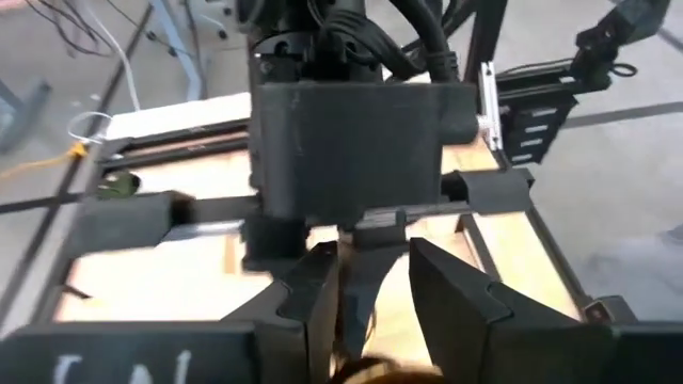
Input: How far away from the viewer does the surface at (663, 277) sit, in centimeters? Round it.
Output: 121 cm
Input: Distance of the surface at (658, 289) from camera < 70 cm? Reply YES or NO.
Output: NO
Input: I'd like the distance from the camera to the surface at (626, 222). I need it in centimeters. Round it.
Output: 138 cm
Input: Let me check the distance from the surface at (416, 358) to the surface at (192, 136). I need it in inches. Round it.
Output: 24 in
